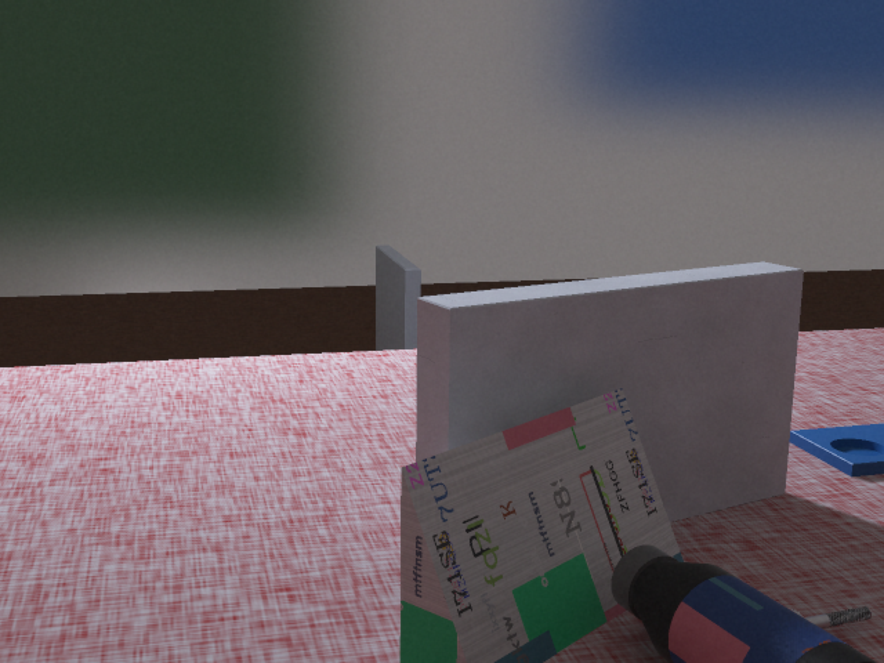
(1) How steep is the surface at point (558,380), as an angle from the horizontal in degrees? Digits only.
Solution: 90
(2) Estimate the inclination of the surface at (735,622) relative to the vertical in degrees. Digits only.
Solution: 54
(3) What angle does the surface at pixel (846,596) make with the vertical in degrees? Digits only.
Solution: 90
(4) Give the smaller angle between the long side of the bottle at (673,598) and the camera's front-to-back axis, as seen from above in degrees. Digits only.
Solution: 26
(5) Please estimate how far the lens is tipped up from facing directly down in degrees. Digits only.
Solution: 77
